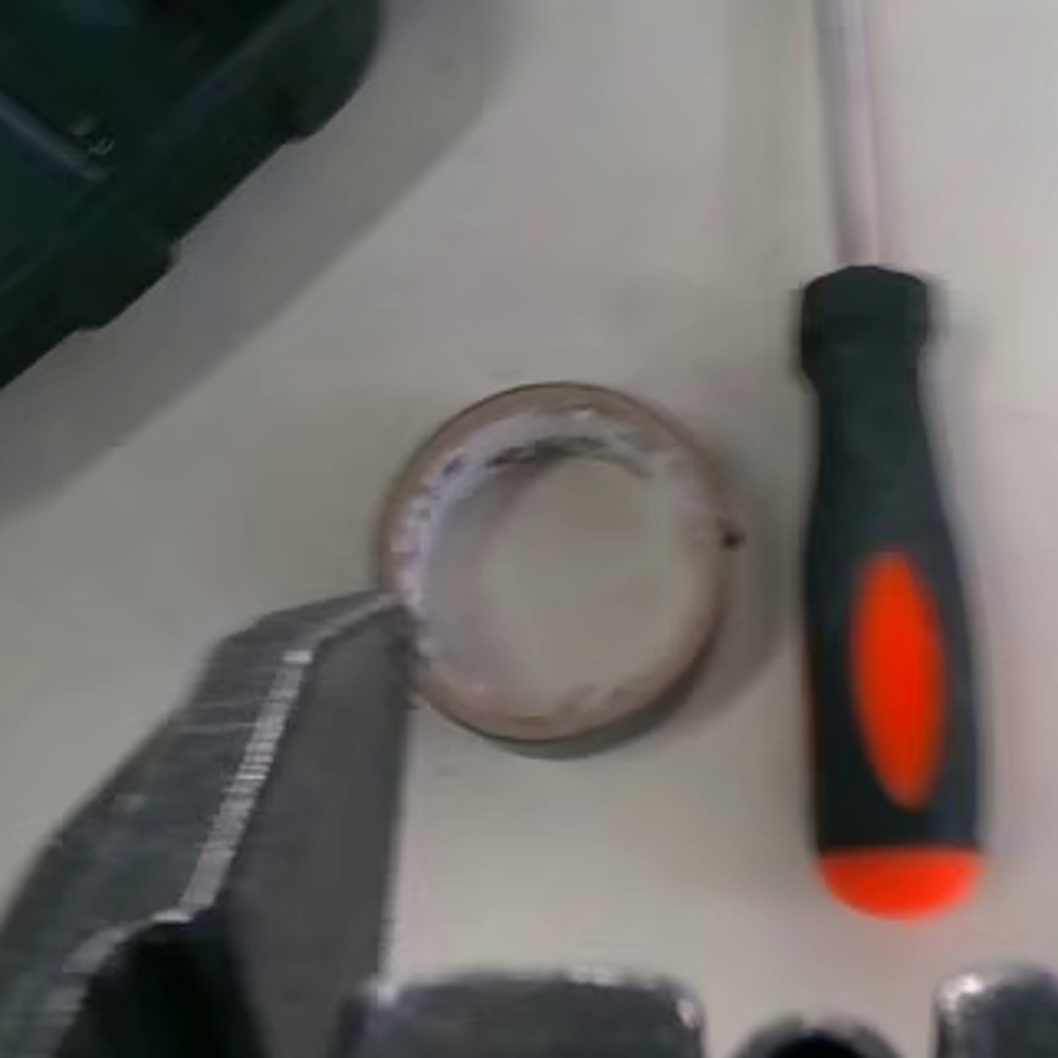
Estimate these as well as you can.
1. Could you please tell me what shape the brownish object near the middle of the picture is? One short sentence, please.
It is a round ring with an open centre.
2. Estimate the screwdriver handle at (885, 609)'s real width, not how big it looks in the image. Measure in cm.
2.1 cm
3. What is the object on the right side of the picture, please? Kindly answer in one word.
Screwdriver
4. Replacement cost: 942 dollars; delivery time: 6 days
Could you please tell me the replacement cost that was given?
942 dollars
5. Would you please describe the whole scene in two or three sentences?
A brownish ring with a whitish inner surface lies on a pale surface, with a pointed grey metal gripper part reaching its left edge. To the right is a screwdriver with a black and orange-red handle, and part of a dark object shows in the upper left corner. More dark metallic parts are visible along the bottom edge, and the image is somewhat blurry.
